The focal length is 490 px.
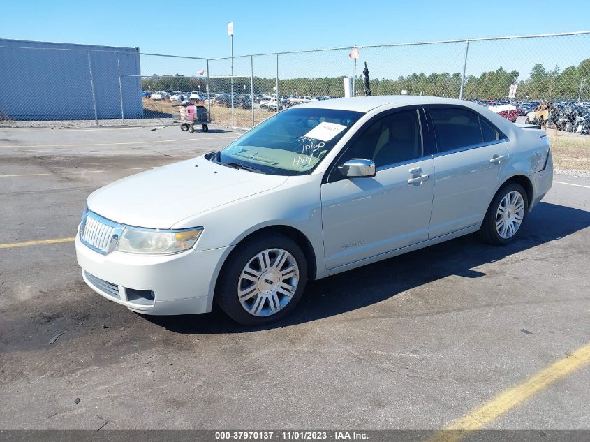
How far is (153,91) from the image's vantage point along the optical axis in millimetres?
27453

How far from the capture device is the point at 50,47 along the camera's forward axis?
21344 millimetres

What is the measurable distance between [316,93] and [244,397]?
14164 millimetres

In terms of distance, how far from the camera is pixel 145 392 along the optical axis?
9.55ft

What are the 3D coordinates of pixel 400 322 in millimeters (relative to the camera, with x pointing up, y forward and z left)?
(-800, 3811, -827)

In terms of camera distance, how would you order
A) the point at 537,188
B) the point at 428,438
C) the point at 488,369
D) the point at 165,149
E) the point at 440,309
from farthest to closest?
the point at 165,149 > the point at 537,188 > the point at 440,309 > the point at 488,369 > the point at 428,438

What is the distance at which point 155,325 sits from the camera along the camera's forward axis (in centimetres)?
373

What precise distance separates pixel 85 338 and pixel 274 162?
2.03m

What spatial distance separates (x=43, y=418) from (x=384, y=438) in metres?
1.85

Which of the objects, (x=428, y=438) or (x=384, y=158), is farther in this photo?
(x=384, y=158)

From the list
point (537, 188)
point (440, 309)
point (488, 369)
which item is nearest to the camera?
point (488, 369)

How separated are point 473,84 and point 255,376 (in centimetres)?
1043

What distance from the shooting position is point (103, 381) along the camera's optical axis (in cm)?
301

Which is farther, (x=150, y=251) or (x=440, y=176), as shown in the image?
(x=440, y=176)

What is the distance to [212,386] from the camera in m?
2.97

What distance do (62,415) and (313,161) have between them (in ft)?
8.27

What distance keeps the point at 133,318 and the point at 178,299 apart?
695mm

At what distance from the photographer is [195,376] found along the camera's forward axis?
3068mm

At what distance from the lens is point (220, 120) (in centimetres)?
2347

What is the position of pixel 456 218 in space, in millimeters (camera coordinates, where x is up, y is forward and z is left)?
(21, 4922, -1634)

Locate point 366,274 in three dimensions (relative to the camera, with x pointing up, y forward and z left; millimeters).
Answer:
(-532, 4805, -711)

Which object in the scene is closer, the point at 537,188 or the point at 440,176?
the point at 440,176

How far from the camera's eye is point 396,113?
4.54 meters
